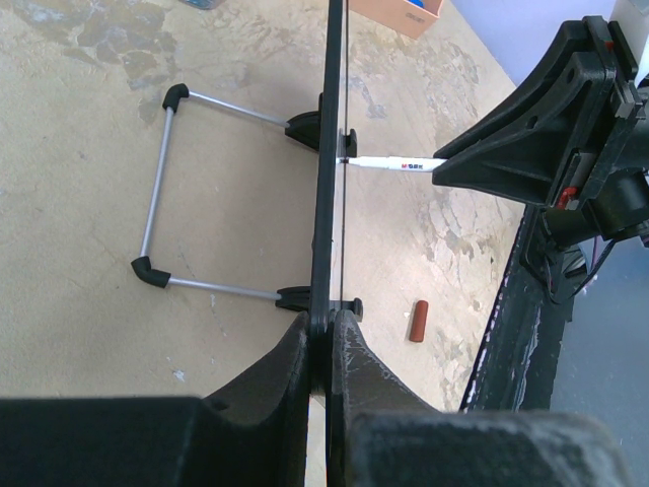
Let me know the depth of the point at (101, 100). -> Approximately 314 millimetres
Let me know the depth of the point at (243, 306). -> Approximately 318 millimetres
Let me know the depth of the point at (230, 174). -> Approximately 350 millimetres
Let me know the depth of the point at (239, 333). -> Approximately 309 millimetres
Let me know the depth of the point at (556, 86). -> Approximately 237 millimetres
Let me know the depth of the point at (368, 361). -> Approximately 99 millimetres
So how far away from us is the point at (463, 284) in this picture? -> Approximately 466 millimetres
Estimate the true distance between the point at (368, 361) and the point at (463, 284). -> Approximately 393 millimetres
